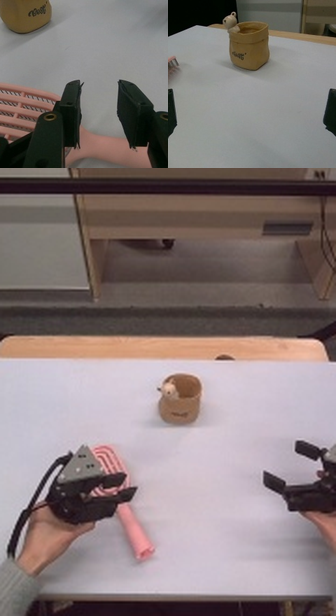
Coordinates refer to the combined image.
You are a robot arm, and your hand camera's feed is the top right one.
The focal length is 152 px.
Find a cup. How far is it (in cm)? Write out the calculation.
Position in the image: (248, 45)
Endpoints: (230, 46), (268, 45)
Size in the image = sqrt((268 - 230)^2 + (46 - 45)^2) = 38 px
Actual size: about 7.4 cm
Distance = focal length * actual size / size in the image = 152 * 7.4 / 38 = 29.6 cm
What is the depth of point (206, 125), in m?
0.212
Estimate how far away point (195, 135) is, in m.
0.202
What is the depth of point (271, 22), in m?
1.536
